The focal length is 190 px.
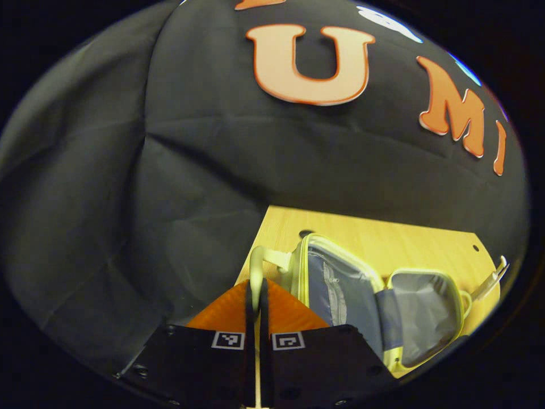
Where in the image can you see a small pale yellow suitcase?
[337, 284]

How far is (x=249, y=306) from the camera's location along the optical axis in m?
0.095

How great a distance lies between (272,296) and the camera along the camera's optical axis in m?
0.110

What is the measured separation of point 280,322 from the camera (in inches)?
3.10

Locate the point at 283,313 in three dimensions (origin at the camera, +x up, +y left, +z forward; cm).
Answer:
(-7.2, -0.8, 8.8)

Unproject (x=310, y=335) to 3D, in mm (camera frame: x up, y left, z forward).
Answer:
(-66, -19, 60)

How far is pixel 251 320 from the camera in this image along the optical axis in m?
0.080

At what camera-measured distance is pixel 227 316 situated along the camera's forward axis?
8.2 centimetres

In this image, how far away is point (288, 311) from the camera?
9.1 centimetres

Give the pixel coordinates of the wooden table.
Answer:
[393,244]

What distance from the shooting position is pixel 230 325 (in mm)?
73

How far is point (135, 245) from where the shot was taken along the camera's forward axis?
395 mm

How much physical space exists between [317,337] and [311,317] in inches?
0.97

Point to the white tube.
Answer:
(489, 278)
